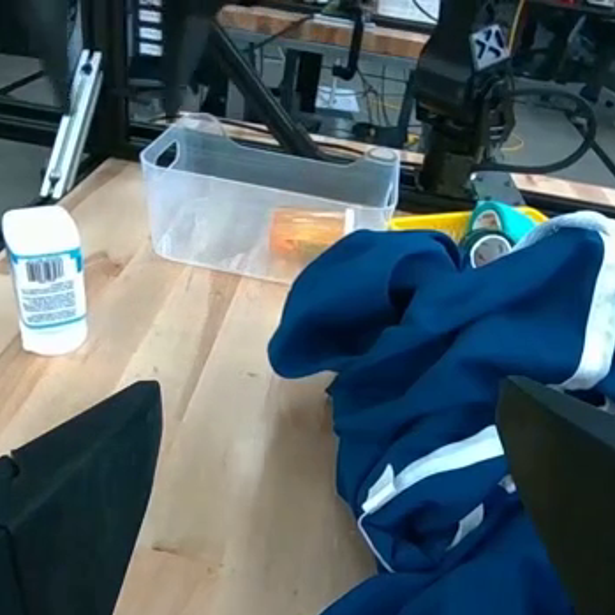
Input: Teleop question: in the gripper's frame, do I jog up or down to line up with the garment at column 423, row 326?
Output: down
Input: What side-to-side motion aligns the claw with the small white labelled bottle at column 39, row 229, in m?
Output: left 0.153
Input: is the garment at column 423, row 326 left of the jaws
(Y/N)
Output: N
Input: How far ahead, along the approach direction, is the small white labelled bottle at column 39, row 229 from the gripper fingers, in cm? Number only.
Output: 22.3
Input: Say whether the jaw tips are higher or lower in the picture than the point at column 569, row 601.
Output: higher
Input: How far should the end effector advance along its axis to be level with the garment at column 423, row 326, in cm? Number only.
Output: 11.0
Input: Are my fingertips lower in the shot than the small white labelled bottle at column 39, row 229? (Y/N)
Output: Y
